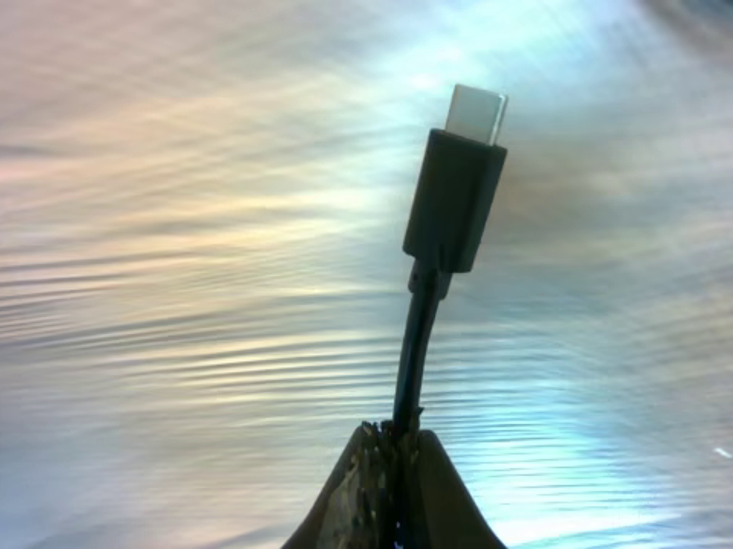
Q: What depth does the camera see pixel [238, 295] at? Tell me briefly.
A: It's 182 millimeters away.
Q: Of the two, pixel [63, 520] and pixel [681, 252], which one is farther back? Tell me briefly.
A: Pixel [63, 520] is further away.
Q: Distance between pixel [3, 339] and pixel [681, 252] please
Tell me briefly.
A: It comes to 257 millimeters.
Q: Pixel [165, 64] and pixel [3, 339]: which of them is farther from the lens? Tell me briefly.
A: Pixel [3, 339], I'd say.
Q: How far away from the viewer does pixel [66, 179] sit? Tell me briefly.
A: 189 millimeters or so.
